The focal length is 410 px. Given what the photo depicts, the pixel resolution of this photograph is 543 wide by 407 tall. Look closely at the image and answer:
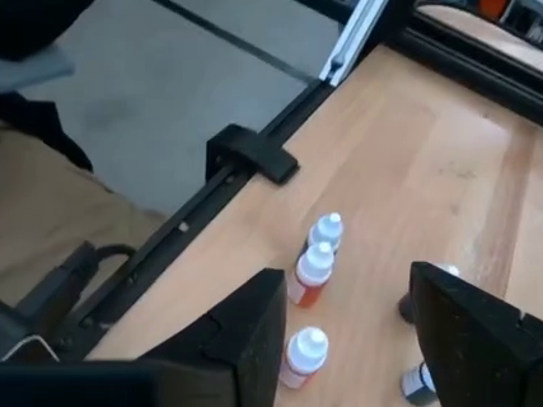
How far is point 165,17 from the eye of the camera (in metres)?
1.789

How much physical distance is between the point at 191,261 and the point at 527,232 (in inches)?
9.76

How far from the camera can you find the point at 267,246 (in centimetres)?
25.1

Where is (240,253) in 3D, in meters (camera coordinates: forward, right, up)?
(0.245, -0.017, -0.030)

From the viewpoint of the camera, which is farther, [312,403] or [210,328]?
[312,403]

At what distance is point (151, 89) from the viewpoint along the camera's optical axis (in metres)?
1.473

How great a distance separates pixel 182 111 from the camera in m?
1.428

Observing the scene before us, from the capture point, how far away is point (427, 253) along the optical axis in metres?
0.268

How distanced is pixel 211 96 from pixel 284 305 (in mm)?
1483

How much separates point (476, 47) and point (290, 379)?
39.7 cm

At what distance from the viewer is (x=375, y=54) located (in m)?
0.415

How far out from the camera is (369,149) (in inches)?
12.66

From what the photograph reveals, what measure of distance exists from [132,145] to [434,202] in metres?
1.146

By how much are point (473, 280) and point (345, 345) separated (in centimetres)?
10.5

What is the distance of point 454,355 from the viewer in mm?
76

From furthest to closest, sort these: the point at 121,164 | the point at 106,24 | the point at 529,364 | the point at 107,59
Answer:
the point at 106,24 > the point at 107,59 > the point at 121,164 > the point at 529,364

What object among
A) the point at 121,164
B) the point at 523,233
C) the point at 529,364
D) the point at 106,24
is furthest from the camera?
the point at 106,24

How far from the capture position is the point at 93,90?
1.428 metres

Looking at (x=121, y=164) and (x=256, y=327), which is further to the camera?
(x=121, y=164)

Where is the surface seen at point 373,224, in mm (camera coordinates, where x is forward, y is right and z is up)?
(275, 70, -14)

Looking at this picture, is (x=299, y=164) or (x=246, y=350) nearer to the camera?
(x=246, y=350)

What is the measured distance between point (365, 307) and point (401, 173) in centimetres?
12.1

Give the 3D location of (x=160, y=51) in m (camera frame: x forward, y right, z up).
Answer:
(1.630, -0.420, 0.584)
